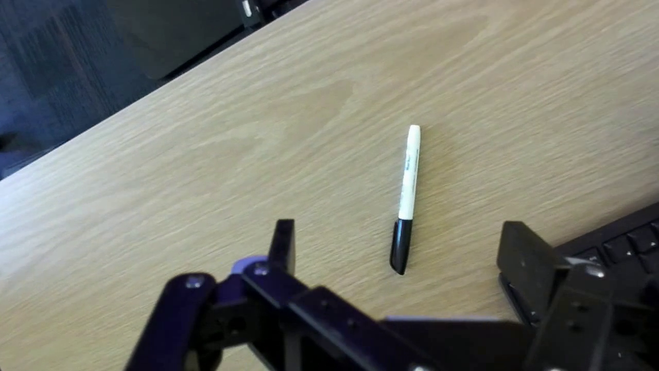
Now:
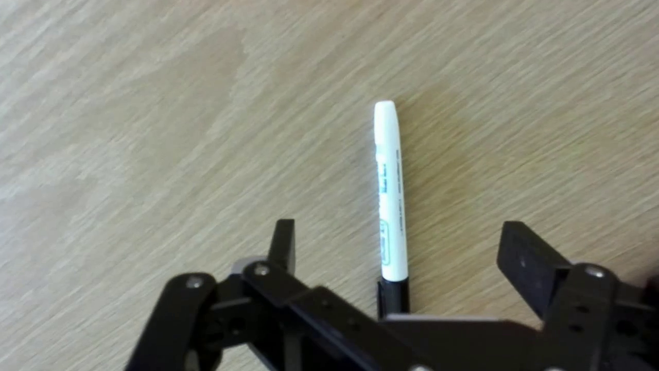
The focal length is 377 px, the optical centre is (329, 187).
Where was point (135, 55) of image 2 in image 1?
[300, 84]
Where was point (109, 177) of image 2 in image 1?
[270, 140]
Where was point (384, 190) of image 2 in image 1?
[407, 169]
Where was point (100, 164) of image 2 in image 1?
[267, 132]
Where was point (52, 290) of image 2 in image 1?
[220, 196]
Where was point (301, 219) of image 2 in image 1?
[360, 179]
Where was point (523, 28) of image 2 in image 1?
[489, 102]
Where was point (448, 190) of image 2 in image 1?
[441, 178]
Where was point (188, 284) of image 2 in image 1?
on the gripper
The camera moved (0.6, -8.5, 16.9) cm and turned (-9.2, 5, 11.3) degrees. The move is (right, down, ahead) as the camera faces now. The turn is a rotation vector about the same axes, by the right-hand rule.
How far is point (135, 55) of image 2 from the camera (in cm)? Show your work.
In image 1: (300, 84)
Lens distortion: small
Corrected for the turn = (300, 84) rotated by (9.2, -5, -11.3) degrees = (237, 26)
Disparity in x = 237 − 135 = 102 px
Pixels from centre = 237 − 329 = -92 px
Depth = (focal length × move right − pixels from centre × move ahead) ÷ disparity = (377 × 0.6 − (-92) × 16.9) ÷ 102 = (226.2 − (-1554.8)) ÷ 102 = 1781 ÷ 102 = 17.5 cm
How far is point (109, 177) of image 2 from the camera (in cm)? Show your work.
In image 1: (270, 140)
Lens distortion: small
Corrected for the turn = (270, 140) rotated by (9.2, -5, -11.3) degrees = (219, 92)
Disparity in x = 219 − 109 = 110 px
Pixels from centre = 219 − 329 = -110 px
Depth = (focal length × move right − pixels from centre × move ahead) ÷ disparity = (377 × 0.6 − (-110) × 16.9) ÷ 110 = (226.2 − (-1859)) ÷ 110 = 2085.2 ÷ 110 = 19.0 cm
